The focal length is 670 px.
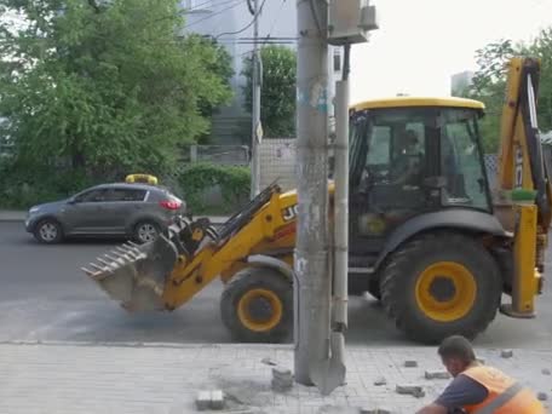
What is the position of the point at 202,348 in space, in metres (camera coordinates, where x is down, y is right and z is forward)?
(1.39, -0.72, 6.56)

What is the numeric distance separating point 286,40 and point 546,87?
1026 cm

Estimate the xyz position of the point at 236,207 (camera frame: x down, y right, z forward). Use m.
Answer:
(0.02, -1.39, 23.45)

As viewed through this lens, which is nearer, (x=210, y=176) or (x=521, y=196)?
(x=521, y=196)

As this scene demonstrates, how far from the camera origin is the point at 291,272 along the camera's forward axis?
7.30m

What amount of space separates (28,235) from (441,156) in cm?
1289

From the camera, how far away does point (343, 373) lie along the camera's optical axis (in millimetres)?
5270

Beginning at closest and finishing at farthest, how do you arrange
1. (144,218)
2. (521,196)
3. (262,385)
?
(262,385) → (521,196) → (144,218)

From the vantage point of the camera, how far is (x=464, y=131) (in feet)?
24.8

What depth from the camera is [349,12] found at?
478cm

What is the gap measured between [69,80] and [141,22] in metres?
3.39

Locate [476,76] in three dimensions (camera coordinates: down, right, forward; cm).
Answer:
(-495, 761, 2567)

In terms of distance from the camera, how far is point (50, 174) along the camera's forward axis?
24540mm

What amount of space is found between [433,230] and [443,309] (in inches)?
33.8

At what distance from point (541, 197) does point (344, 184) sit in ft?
9.80

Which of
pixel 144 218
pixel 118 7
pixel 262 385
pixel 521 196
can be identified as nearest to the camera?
pixel 262 385

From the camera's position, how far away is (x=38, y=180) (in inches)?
968

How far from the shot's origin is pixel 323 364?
17.3 feet

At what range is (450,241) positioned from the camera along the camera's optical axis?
286 inches

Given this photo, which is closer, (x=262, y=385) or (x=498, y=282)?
(x=262, y=385)

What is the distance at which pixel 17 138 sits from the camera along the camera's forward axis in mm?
23539

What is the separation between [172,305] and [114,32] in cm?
1731

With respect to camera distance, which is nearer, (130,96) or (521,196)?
(521,196)
